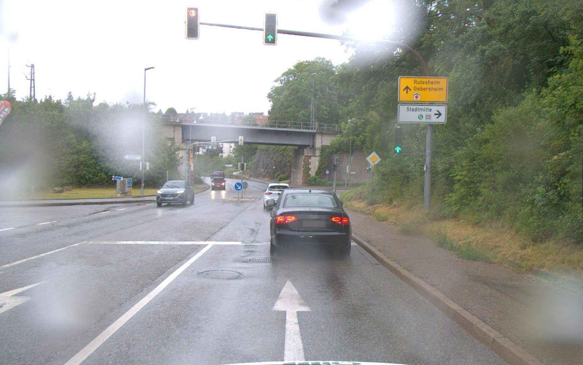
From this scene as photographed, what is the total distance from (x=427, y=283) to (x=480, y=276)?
1.26m

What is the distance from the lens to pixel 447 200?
15.5 meters

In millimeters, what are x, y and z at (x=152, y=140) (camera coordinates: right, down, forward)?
(-17691, -4555, 60175)

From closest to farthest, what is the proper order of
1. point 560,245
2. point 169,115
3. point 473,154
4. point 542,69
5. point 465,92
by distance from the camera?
point 560,245 < point 473,154 < point 542,69 < point 465,92 < point 169,115

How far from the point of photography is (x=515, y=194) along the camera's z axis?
11669mm

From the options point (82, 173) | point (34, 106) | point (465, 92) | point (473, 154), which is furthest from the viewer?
point (34, 106)

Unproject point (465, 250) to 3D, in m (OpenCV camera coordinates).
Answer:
(3.60, 1.45, 10.45)

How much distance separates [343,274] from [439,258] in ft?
7.02

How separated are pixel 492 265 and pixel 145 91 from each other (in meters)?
35.6

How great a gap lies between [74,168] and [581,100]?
53151 millimetres

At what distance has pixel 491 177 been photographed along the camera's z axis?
1323cm

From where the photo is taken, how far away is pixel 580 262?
786 cm

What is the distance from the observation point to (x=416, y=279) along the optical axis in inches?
298

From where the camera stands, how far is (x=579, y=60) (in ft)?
30.0

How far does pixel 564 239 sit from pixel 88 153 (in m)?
53.5

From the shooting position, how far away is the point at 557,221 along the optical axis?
8712mm

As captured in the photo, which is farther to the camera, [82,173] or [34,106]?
[34,106]

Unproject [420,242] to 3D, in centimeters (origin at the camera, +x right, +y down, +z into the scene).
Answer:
(311, 152, 1232)

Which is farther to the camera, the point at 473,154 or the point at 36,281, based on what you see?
the point at 473,154

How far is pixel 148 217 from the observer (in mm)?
21018

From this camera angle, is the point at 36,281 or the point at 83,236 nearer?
the point at 36,281

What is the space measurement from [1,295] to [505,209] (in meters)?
10.8

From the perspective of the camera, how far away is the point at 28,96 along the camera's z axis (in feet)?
203
